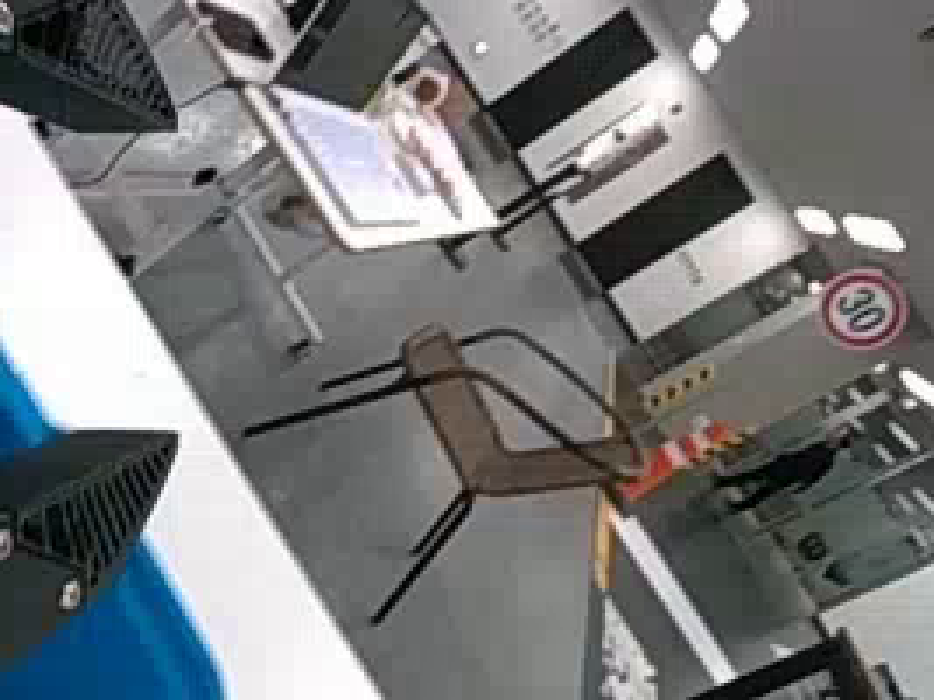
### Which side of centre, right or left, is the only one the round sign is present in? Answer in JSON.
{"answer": "right"}

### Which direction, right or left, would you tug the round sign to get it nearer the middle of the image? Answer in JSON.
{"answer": "left"}

